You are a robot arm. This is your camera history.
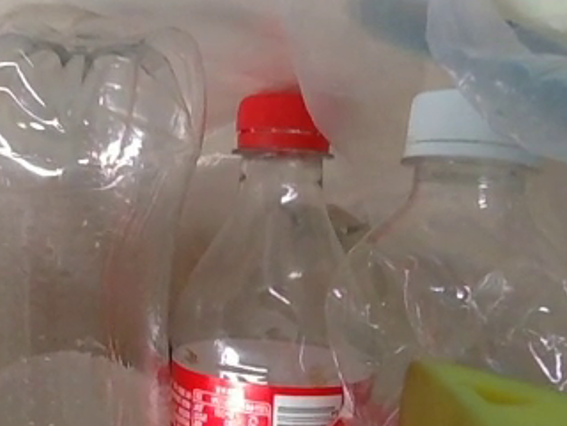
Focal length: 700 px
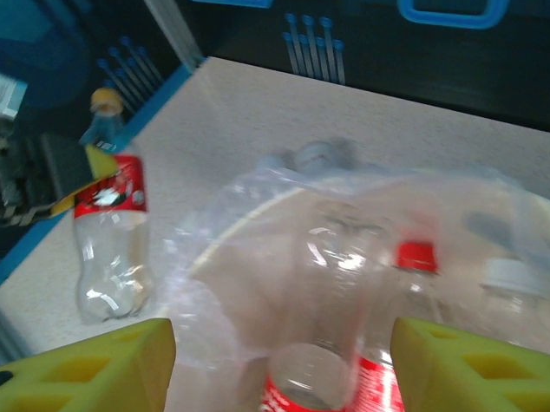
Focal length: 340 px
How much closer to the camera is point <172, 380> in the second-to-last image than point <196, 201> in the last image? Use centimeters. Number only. 41.4
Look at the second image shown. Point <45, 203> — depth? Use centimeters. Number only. 29.0
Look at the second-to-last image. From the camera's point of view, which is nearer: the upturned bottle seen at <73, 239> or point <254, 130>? upturned bottle seen at <73, 239>
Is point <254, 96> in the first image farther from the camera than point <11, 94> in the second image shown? no
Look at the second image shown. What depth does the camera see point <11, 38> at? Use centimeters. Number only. 59.1
